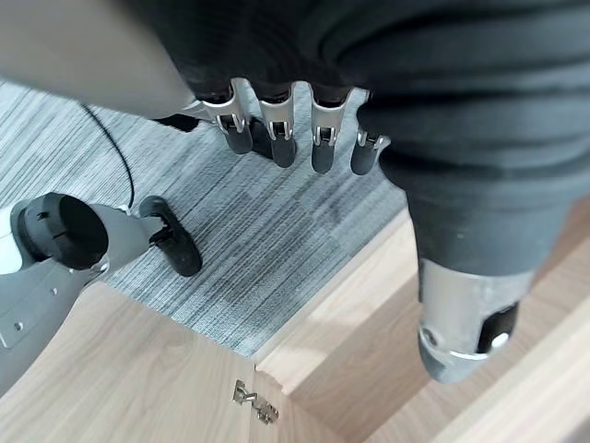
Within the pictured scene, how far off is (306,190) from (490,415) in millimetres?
476

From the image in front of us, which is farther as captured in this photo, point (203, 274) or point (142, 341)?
point (203, 274)

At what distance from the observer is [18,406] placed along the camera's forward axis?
0.31 meters

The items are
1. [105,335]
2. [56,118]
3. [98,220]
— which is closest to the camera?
[98,220]

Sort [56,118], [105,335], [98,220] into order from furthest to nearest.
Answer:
[56,118] > [105,335] > [98,220]

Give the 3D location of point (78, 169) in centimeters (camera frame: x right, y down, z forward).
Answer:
(-45.8, -14.2, 59.3)

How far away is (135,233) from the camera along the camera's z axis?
431 millimetres

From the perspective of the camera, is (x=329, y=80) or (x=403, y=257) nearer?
(x=329, y=80)

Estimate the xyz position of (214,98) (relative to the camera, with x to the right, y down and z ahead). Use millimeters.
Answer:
(-35, -57, 117)

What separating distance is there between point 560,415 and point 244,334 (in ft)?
1.81

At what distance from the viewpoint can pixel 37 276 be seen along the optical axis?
9.88 inches

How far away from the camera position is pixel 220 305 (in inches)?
25.69

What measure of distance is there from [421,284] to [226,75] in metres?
0.07

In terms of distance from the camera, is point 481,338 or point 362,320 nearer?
point 481,338

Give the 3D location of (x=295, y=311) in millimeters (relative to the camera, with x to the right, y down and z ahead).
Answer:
(-14, 169, 662)

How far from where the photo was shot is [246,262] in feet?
2.10

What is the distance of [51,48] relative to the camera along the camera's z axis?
9.4cm

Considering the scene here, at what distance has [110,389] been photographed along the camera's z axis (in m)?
0.39

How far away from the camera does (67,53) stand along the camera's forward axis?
9.8 centimetres

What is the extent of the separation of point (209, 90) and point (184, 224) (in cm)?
56.3

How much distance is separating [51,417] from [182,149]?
474mm

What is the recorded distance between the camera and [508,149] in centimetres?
4.3

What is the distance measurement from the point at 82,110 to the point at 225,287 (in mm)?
457
